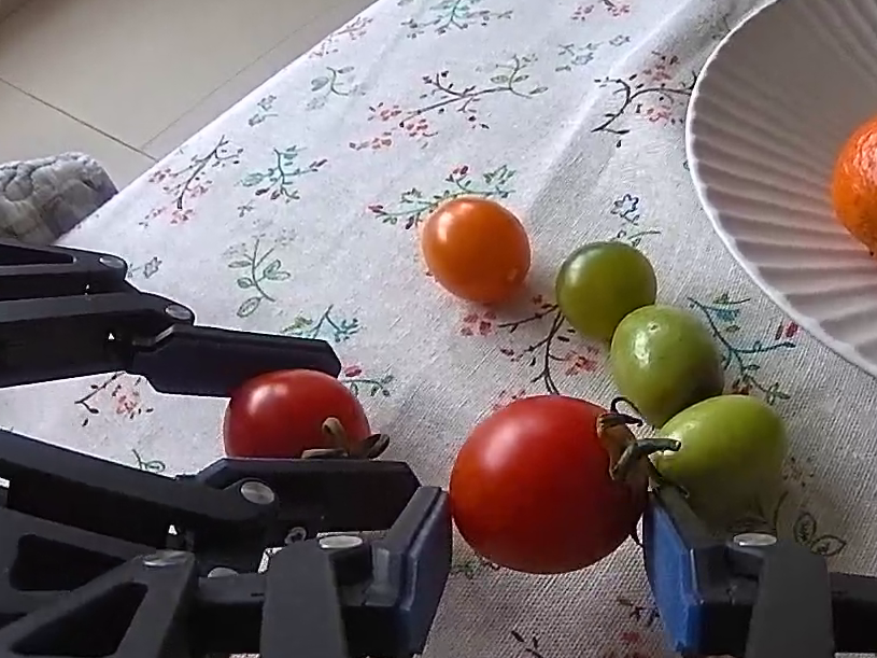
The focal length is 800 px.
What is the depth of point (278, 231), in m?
0.292
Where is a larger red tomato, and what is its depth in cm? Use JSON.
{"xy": [537, 501], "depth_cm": 13.1}
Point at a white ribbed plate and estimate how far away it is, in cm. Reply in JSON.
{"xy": [853, 29], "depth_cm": 24.8}
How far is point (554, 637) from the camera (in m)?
0.174
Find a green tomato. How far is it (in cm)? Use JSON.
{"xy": [608, 277], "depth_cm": 21.4}
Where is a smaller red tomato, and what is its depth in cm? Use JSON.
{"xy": [273, 418], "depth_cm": 17.9}
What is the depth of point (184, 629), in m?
0.075
